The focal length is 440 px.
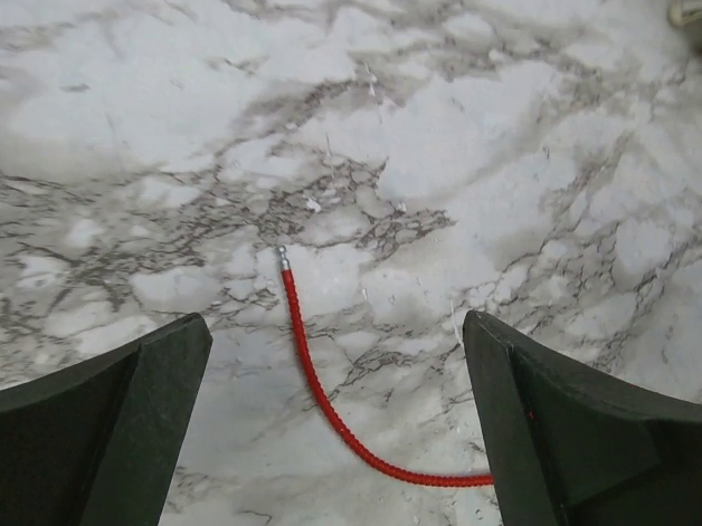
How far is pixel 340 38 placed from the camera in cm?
27.1

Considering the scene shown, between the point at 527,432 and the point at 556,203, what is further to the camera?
the point at 556,203

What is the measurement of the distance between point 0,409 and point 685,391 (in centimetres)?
40.6

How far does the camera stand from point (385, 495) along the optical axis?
0.748 feet

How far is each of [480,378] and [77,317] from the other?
17.2 centimetres

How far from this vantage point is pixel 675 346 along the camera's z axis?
32.8 centimetres

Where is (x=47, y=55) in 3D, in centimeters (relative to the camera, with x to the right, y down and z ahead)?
(-14.5, -9.9, 21.0)

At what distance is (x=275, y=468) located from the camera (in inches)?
8.31

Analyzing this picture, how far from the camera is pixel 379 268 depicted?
251mm

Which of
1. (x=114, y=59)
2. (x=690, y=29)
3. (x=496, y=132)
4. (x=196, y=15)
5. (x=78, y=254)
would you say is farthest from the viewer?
(x=690, y=29)

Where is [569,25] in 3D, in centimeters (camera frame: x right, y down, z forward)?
(17.8, -19.4, 35.3)

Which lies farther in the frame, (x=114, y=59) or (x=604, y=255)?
(x=604, y=255)

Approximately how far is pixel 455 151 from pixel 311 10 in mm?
125

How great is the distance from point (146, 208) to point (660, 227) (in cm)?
37.3

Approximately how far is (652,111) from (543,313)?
0.743 ft

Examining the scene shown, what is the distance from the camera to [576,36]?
353 millimetres

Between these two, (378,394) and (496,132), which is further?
(496,132)

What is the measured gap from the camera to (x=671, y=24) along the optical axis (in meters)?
0.41

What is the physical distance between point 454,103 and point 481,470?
0.23 metres

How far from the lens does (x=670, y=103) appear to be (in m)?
0.38

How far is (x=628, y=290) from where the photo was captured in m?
0.32

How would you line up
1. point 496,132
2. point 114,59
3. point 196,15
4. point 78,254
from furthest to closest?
point 496,132 → point 196,15 → point 114,59 → point 78,254

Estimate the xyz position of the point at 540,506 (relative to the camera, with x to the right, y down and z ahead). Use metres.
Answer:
(0.039, 0.051, 0.089)
